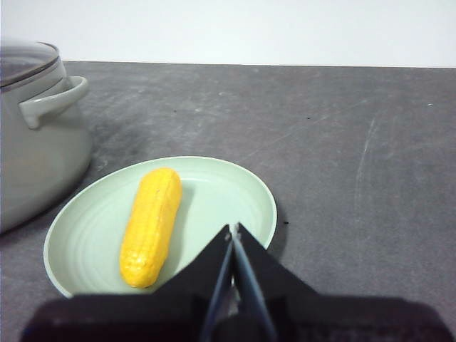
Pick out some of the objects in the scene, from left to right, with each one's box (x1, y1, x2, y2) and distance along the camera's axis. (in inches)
- gray cooking pot: [0, 38, 91, 232], 11.8 in
- light green plate: [43, 157, 276, 297], 11.4 in
- yellow corn cob: [120, 167, 182, 288], 9.6 in

